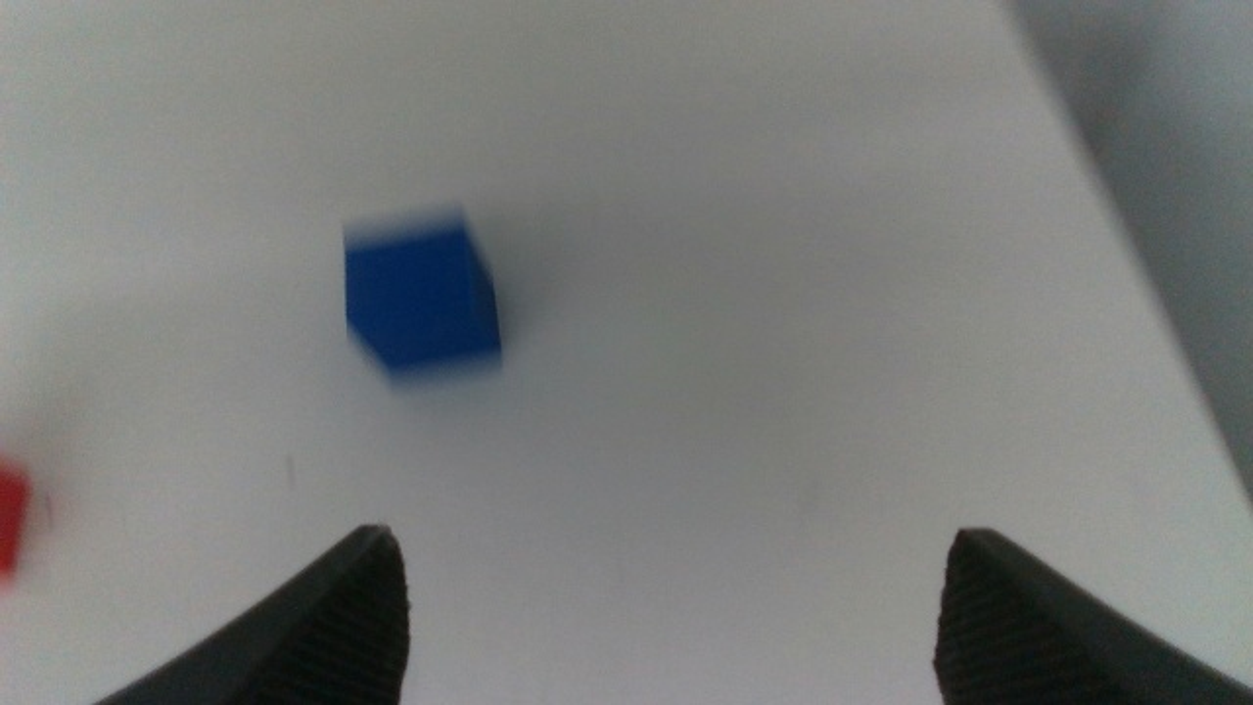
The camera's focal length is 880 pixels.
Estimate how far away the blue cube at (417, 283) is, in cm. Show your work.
Actual span ≈ 6.1 cm
Endpoints: (409, 222), (428, 365)
Span in pixels = √((428 − 409)² + (365 − 222)²) = 144 px
Depth = focal length × actual span / span in pixels = 880 × 6.1 / 144 = 37.3 cm
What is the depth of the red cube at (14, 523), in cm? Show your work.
Actual span ≈ 4.6 cm
Endpoints: (14, 463), (14, 566)
Span in pixels = 566 − 463 = 103 px
Depth = focal length × actual span / span in pixels = 880 × 4.6 / 103 = 39.3 cm
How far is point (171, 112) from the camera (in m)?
0.465
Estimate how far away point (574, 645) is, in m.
0.333
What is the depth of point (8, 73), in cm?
49.1
